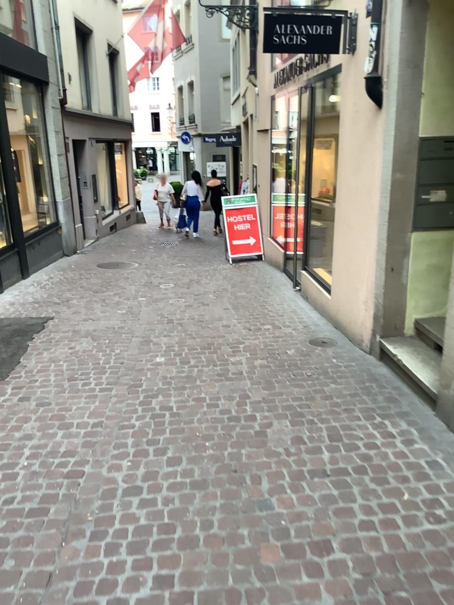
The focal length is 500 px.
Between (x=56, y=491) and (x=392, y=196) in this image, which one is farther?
(x=392, y=196)

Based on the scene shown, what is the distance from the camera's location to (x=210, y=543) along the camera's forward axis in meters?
2.13

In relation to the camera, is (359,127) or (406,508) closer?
(406,508)

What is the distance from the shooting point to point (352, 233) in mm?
4484

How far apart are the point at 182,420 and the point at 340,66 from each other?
3215 mm

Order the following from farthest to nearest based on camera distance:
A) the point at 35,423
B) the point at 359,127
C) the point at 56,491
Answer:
the point at 359,127, the point at 35,423, the point at 56,491

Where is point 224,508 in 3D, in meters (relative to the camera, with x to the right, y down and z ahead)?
(-0.01, 0.99, 2.35)

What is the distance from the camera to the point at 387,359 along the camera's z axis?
13.1 ft

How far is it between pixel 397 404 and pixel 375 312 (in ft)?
2.91

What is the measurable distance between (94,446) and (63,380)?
1109 millimetres

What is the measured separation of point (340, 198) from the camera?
15.1 ft

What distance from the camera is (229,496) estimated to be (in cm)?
243

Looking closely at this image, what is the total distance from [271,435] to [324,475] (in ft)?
1.59

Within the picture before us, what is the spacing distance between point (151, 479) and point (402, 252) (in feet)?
8.12

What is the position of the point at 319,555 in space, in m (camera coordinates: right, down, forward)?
(0.38, 1.06, 2.04)

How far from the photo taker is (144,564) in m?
2.04

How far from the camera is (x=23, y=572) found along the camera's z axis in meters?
2.02

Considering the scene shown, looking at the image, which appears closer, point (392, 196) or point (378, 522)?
point (378, 522)

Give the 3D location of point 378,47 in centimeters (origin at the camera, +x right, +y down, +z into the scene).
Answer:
(110, -179, 361)

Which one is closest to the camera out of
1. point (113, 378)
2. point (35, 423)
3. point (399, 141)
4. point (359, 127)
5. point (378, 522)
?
point (378, 522)

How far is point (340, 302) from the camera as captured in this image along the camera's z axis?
15.8ft

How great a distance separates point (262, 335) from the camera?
190 inches

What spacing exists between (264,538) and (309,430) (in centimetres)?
96
